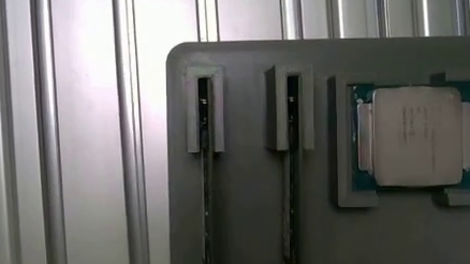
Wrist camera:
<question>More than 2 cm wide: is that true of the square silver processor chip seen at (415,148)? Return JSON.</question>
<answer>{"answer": true}</answer>
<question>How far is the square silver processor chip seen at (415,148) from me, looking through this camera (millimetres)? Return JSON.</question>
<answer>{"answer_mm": 177}</answer>
